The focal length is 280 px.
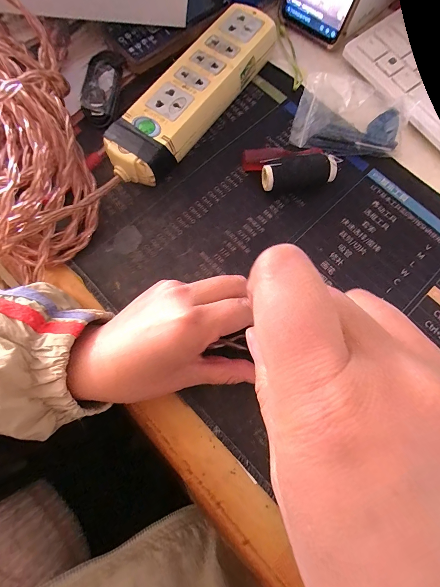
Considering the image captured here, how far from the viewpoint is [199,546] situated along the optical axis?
0.825 ft

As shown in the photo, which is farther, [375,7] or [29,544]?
[375,7]

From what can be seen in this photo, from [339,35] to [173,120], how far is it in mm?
210

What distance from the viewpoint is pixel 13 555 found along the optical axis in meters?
0.191

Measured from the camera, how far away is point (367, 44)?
28.4 cm

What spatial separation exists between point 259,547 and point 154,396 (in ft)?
0.451

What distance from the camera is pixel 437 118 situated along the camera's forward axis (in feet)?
0.863

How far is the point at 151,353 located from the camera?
161 mm

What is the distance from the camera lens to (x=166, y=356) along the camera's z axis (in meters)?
0.161

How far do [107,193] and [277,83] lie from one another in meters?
0.215

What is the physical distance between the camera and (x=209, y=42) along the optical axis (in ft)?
0.871

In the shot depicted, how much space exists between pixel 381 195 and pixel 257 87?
174 mm

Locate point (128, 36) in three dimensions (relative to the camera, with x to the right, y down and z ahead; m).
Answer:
(-0.090, -0.253, 0.275)

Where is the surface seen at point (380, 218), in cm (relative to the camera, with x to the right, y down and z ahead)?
(14.9, -6.9, 25.8)

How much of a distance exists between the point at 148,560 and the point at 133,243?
0.249 metres

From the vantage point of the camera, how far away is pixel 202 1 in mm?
280

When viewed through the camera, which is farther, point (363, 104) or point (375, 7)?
point (375, 7)

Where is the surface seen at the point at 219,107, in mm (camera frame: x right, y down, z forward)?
(-1, -177, 266)

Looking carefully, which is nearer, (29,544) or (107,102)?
(29,544)

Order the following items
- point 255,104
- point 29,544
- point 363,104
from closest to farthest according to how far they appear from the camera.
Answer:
point 29,544 → point 363,104 → point 255,104

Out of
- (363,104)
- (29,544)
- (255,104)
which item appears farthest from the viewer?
(255,104)

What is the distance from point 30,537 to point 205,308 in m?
0.225

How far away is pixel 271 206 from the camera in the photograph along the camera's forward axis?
259 millimetres
